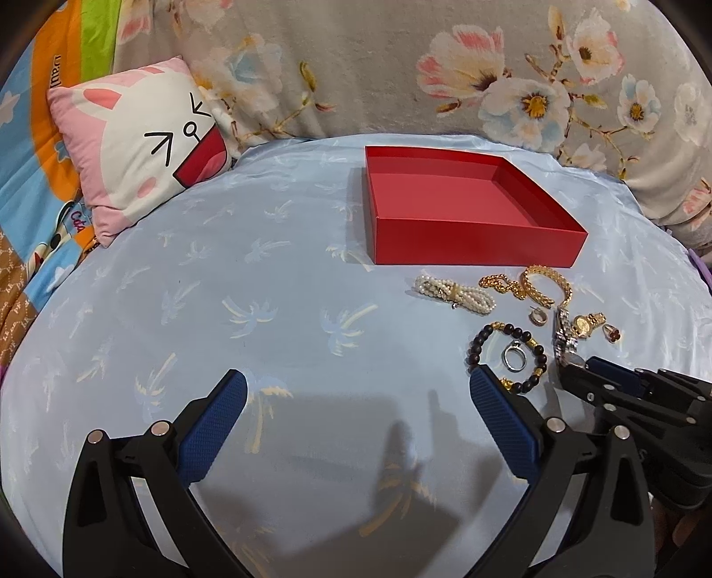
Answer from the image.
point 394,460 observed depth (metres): 0.128
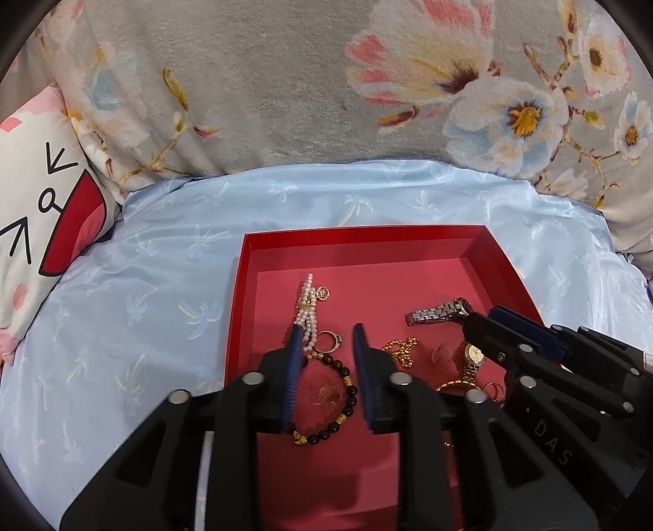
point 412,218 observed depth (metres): 0.265
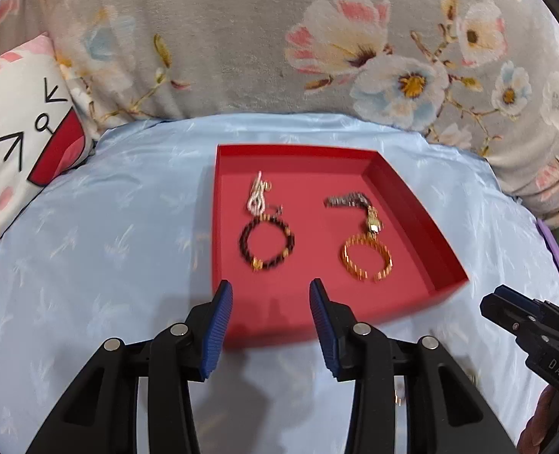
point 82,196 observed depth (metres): 0.252
